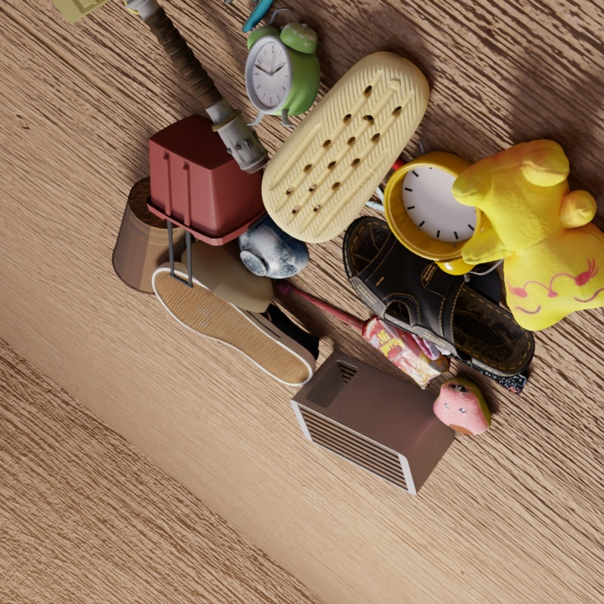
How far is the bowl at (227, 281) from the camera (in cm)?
117.5
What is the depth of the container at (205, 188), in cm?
105.3
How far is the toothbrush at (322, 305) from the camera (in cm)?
118.5
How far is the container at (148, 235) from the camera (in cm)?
122.2
